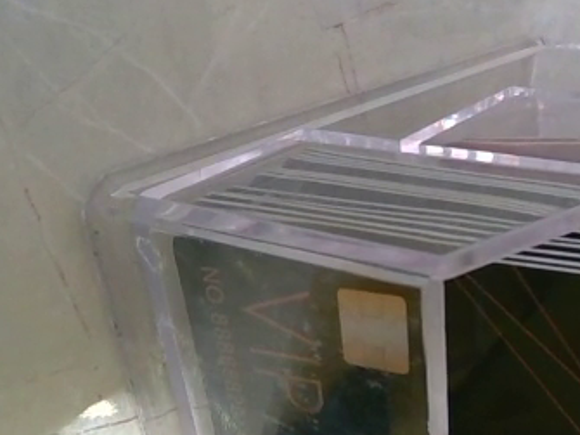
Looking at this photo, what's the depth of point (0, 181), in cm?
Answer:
About 8.3 cm.
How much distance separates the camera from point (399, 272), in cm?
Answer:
About 6.9 cm.
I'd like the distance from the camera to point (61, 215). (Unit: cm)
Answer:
About 8.9 cm.
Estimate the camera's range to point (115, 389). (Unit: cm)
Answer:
About 10.1 cm.
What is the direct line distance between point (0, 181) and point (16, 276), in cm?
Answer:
About 1.3 cm.
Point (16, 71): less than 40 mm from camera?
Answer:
No.
